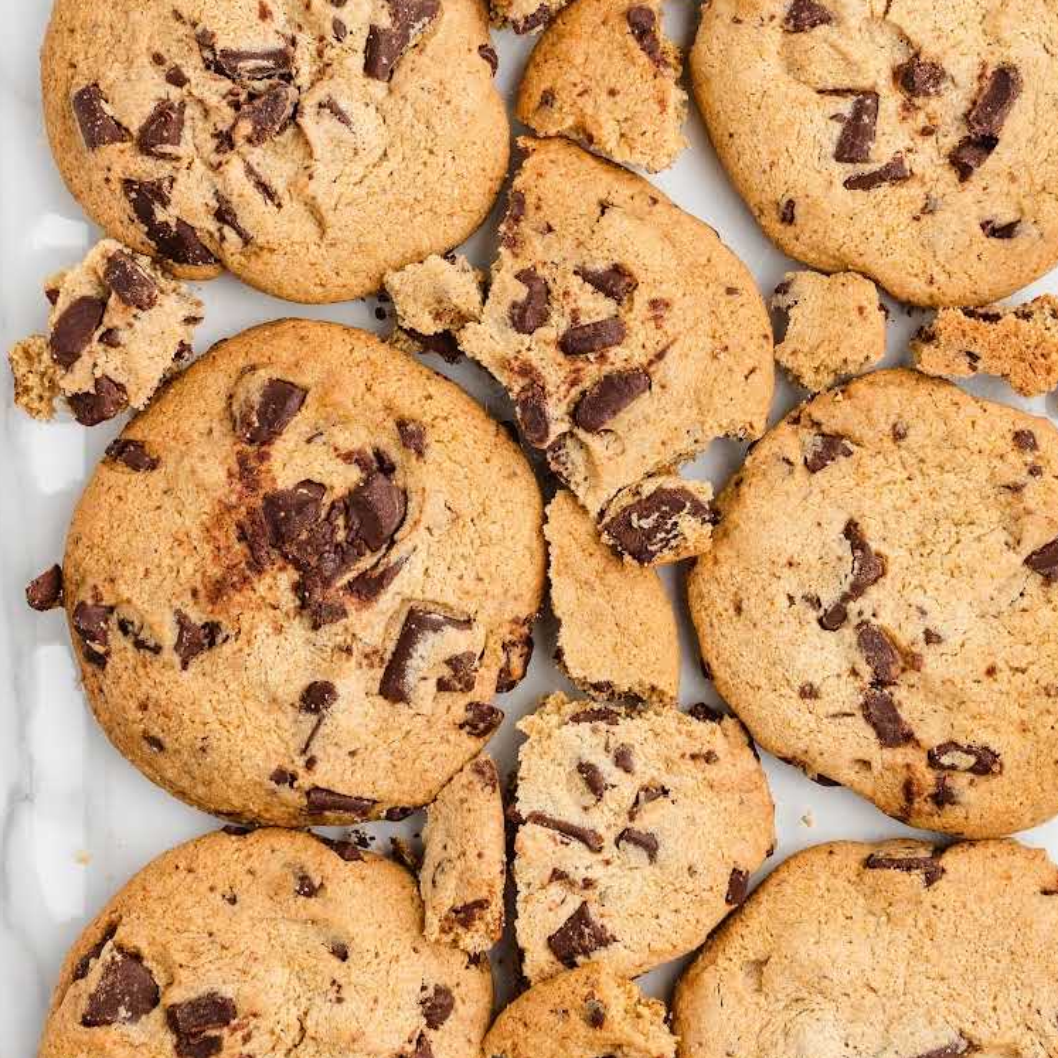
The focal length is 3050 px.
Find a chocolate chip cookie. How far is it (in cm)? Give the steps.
Pixel: (302, 577)
Endpoints: (215, 809), (394, 350)
Size in pixels = √((394 − 215)² + (809 − 350)²) = 493 px
Real size ≈ 8.0 cm
Distance = focal length × real size / size in pixels = 3050 × 8.0 / 493 = 49.5 cm
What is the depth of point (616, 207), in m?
0.496
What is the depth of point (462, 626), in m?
0.494
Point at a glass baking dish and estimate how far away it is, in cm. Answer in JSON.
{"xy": [46, 812], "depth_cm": 51.7}
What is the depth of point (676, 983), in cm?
50.7
